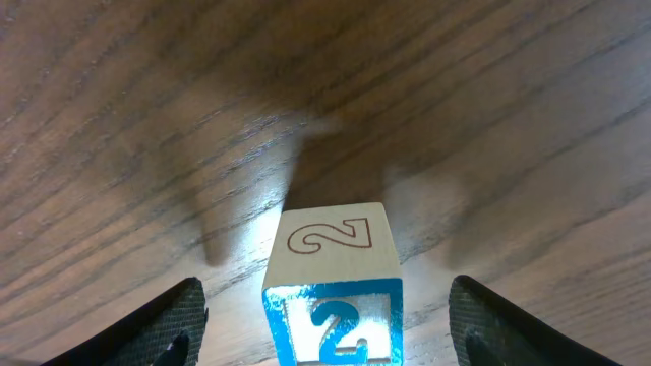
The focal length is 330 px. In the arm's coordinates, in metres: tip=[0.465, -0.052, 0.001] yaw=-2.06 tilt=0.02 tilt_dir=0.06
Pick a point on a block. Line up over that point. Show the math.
Block: at (333, 281)
Spot straight below the gripper: (321, 302)
Offset right in the image ≈ 0.003 m
Offset up in the image ≈ 0.024 m
Image right, in the arm's axes = (cos(yaw), sin(yaw)) = (cos(-2.06), sin(-2.06)) = (-0.470, -0.883)
Image up, in the arm's axes = (-sin(yaw), cos(yaw)) = (0.883, -0.470)
Move = offset right × image right + offset up × image up = 0.003 × (-0.470, -0.883) + 0.024 × (0.883, -0.470) = (0.020, -0.014) m
Target = tip + move = (0.465, -0.052) + (0.020, -0.014) = (0.485, -0.066) m
Length of the move = √(0.020² + (-0.014)²) = 0.024 m
Lined up already (within 0.02 m)? 0.024 ≥ 0.02, so no
